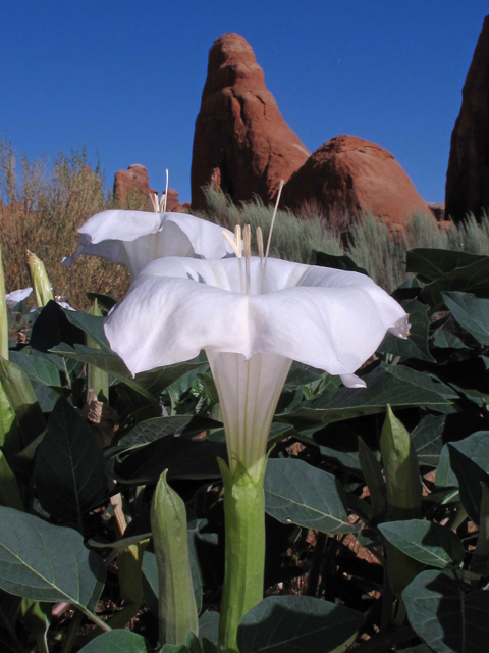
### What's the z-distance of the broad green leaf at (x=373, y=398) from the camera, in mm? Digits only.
438

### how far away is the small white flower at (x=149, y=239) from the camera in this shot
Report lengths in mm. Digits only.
554

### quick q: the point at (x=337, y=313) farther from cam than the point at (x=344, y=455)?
Nope.

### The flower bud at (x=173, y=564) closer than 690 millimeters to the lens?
Yep.

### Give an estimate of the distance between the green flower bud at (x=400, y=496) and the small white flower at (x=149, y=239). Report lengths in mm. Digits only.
254

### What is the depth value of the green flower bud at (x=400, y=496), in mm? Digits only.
418

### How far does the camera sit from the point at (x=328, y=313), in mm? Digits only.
344

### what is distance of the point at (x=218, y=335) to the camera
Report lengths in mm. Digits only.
324

